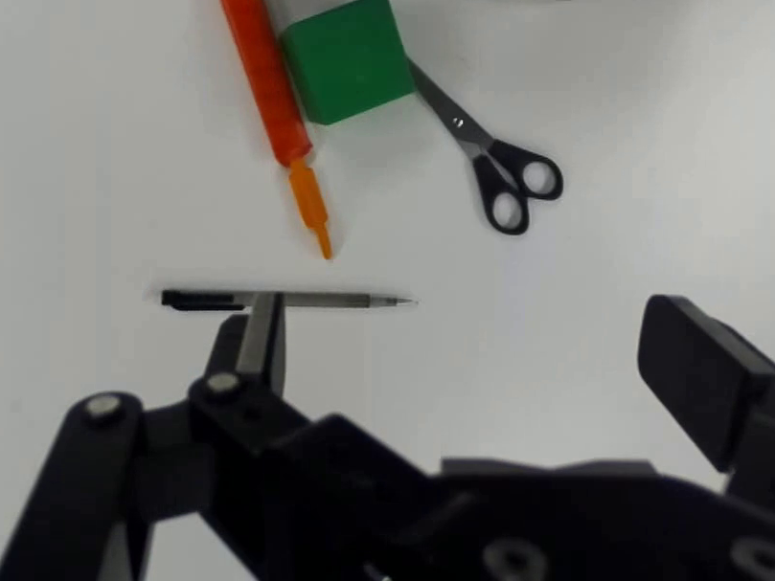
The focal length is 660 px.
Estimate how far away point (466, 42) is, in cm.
37.1
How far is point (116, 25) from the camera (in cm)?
34.0
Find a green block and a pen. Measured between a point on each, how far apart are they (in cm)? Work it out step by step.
Green block: pixel (343, 48), depth ~ 31.3 cm
Pen: pixel (185, 300), depth ~ 37.1 cm
Gap in the image plane ~ 15.4 cm
Depth gap = 37.1 - 31.3 = 5.8 cm
Total distance = sqrt(gap in the image plane**2 + depth gap**2) = sqrt(15.4**2 + 5.8**2) = 16.5 cm
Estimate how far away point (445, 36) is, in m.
0.368
